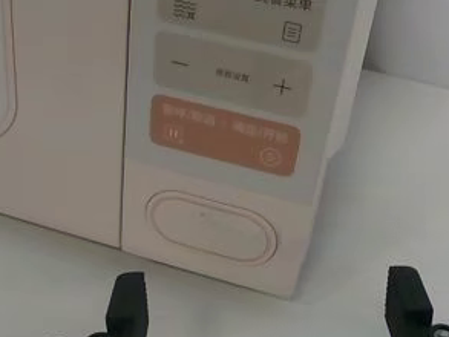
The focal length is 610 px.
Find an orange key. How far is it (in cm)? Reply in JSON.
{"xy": [224, 140], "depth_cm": 23.4}
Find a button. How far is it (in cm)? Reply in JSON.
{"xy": [210, 227], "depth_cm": 25.5}
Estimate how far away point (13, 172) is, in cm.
27.4
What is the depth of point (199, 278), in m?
0.285
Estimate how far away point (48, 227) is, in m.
0.283
